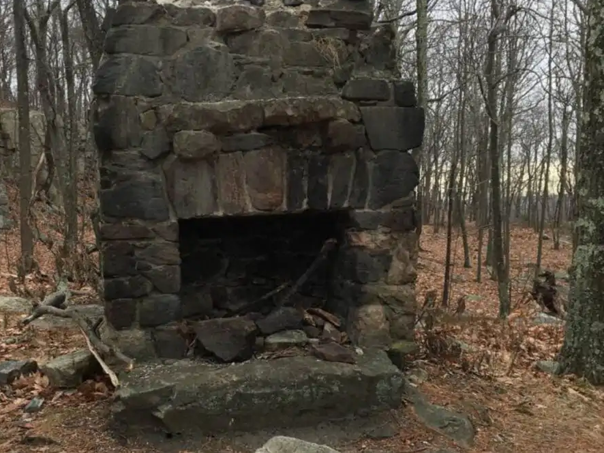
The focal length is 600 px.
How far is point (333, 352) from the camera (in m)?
4.36
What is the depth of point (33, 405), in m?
4.30
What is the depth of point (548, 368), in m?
5.49
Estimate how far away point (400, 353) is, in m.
4.75
